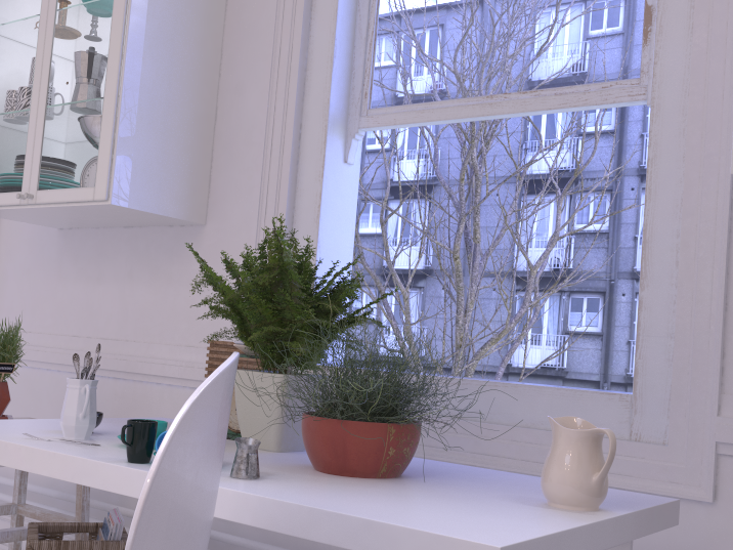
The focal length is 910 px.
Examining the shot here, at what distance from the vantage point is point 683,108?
216 cm

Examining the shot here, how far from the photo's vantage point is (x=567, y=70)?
8.13 feet

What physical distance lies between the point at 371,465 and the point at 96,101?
5.45 ft

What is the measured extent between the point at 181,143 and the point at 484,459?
1.43 meters

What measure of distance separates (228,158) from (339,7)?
60cm

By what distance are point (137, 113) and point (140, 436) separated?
4.70ft

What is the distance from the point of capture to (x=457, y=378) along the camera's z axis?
2.44 metres

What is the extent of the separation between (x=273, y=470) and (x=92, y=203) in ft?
4.57

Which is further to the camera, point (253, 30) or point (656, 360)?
point (253, 30)

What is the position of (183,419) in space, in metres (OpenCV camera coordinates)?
(-0.19, 0.15, 0.95)

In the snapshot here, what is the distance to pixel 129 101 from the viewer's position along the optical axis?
279 centimetres

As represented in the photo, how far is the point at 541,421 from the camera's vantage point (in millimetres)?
2282

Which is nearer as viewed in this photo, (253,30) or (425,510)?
(425,510)

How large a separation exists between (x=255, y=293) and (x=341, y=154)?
3.17 ft

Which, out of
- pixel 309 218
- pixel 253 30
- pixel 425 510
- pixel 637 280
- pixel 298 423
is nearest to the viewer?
pixel 425 510

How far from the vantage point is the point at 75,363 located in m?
2.02

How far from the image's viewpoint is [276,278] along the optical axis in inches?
79.7

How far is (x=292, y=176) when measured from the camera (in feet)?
9.38

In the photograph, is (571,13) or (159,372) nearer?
(571,13)

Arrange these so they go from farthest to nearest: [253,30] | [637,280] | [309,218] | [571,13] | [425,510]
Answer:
1. [637,280]
2. [253,30]
3. [309,218]
4. [571,13]
5. [425,510]

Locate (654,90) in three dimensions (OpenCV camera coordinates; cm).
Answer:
(70, -45, 221)

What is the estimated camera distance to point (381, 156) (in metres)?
6.88

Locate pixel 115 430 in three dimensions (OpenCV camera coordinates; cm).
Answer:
(-61, 38, 220)
